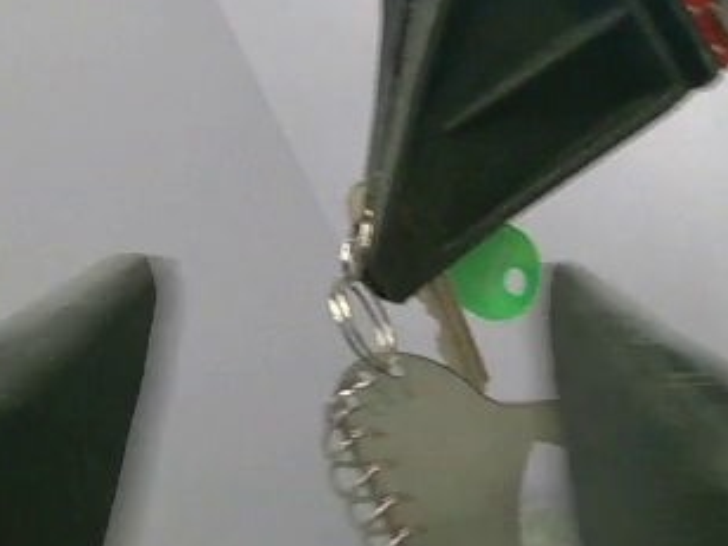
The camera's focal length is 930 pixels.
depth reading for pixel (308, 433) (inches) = 38
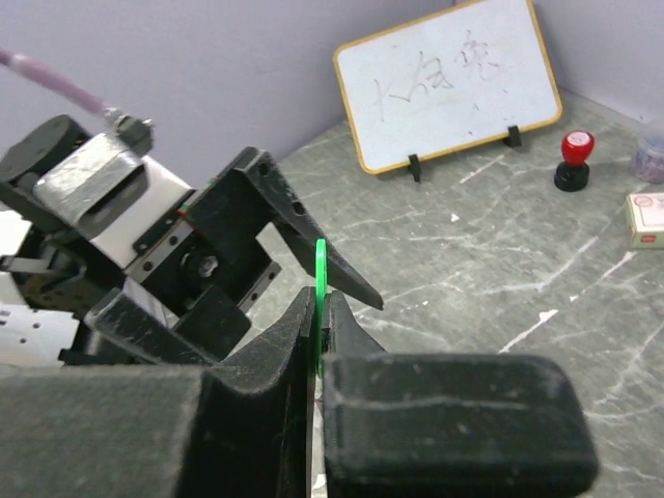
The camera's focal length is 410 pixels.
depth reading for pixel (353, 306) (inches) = 21
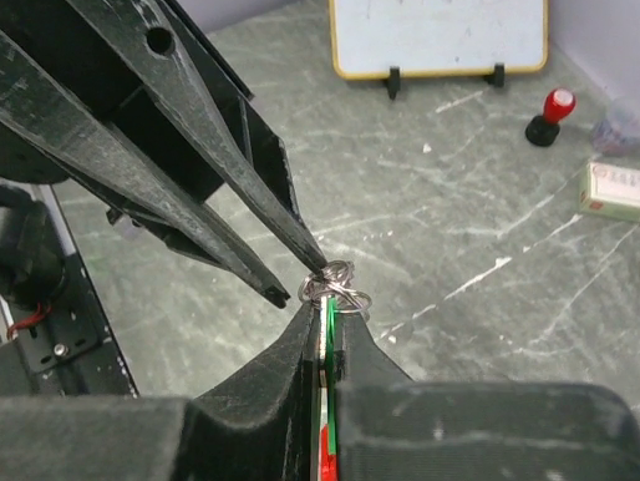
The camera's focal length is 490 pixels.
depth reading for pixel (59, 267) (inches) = 21
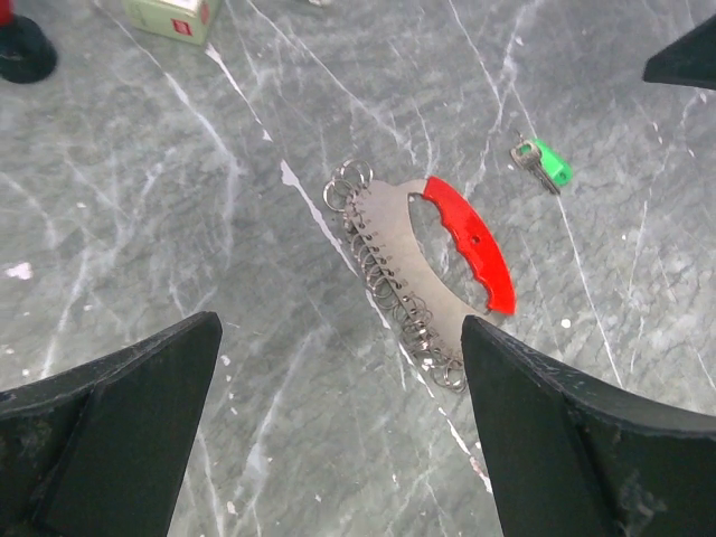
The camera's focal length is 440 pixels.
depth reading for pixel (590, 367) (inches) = 12
